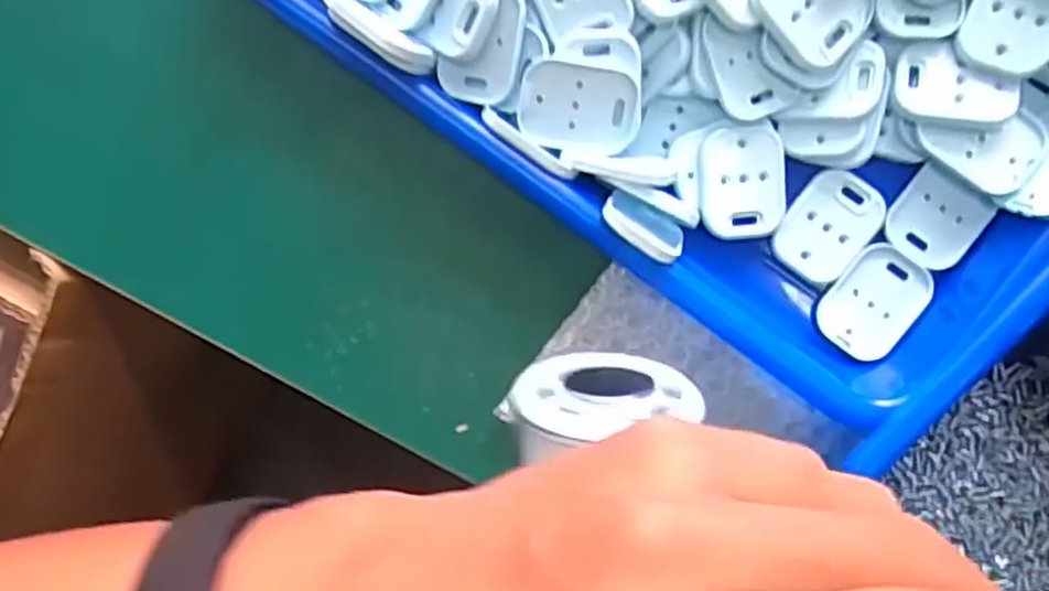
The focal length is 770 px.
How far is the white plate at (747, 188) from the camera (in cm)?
27.5
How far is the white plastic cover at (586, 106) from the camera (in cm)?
26.2
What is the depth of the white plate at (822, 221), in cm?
27.7
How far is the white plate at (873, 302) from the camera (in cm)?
27.8
